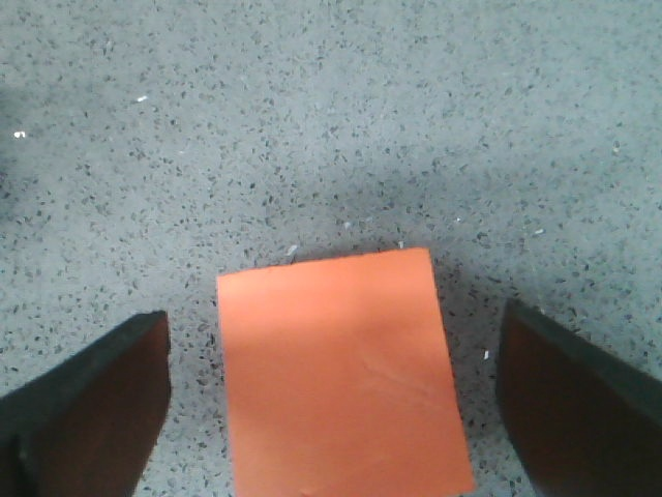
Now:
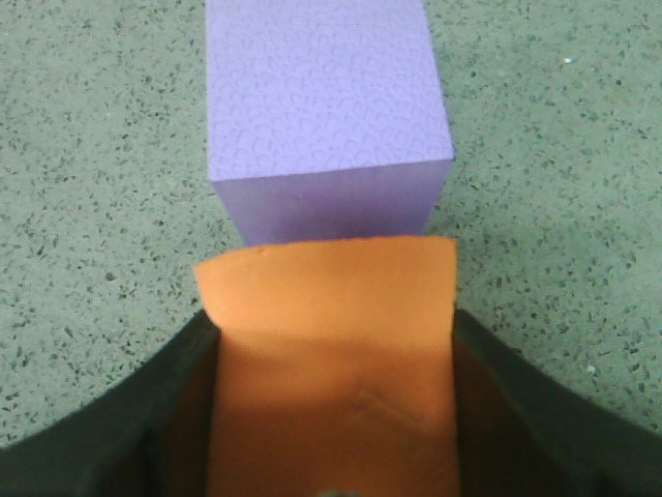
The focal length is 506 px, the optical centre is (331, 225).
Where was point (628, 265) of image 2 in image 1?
[129, 291]
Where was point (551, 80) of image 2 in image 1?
[114, 119]
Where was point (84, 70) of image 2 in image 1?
out of view
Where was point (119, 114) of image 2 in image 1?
out of view
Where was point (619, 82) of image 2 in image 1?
[172, 121]
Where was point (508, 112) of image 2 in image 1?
[67, 150]
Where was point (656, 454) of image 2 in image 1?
on the gripper
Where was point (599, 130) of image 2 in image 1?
[141, 168]
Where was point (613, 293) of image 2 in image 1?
[109, 317]
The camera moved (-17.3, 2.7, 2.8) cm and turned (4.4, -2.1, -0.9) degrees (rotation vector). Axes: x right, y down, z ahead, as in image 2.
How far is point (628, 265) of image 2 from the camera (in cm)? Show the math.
Match in image 1: (129, 291)
Lens distortion: small
Without the rotation = (129, 291) rotated by (-4.4, 2.1, 0.9) degrees = (146, 327)
Disparity in x = 146 − 628 = -482 px
Pixels from centre = 146 − 331 = -185 px
Depth = (focal length × move right − pixels from centre × move ahead) / disparity = (506 × (-17.3) − (-185) × 2.8) / (-482) = (-8753.8 − (-518)) / (-482) = -8235.8 / (-482) = 17.1 cm
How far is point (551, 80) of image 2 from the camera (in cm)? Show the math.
Match in image 1: (114, 119)
Lens distortion: small
Without the rotation = (114, 119) rotated by (-4.4, 2.1, 0.9) degrees = (140, 157)
Disparity in x = 140 − 551 = -411 px
Pixels from centre = 140 − 331 = -191 px
Depth = (focal length × move right − pixels from centre × move ahead) / disparity = (506 × (-17.3) − (-191) × 2.8) / (-411) = (-8753.8 − (-534.8)) / (-411) = -8219 / (-411) = 20.0 cm
